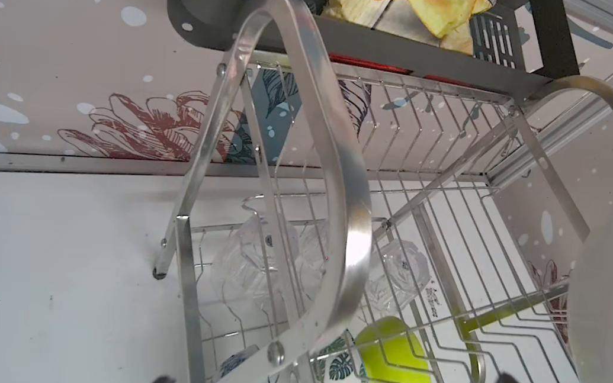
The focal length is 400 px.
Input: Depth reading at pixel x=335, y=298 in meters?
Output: approximately 0.145 m
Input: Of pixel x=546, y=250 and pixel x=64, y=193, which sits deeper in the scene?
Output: pixel x=546, y=250
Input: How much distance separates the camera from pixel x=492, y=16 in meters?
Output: approximately 0.432 m
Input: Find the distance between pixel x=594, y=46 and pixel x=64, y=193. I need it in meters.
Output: approximately 0.812 m
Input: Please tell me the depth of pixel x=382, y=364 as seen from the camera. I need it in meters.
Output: approximately 0.425 m
